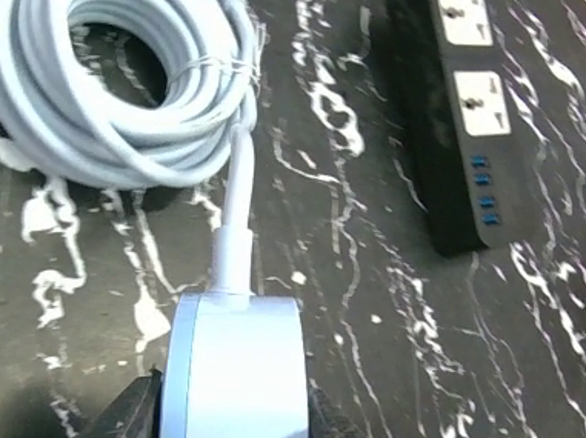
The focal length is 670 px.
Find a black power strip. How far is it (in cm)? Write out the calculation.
Position in the image: (446, 5)
Edges: (406, 113), (509, 95)
Size in pixels = sqrt((509 - 406)^2 + (113 - 95)^2) = 105 px
Actual size ≈ 5.7 cm
Distance from the camera = focal length * actual size / size in pixels = 670 * 5.7 / 105 = 36.4 cm
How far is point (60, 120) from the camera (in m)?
0.247
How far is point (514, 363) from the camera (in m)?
0.383
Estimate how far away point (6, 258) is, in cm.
26.1
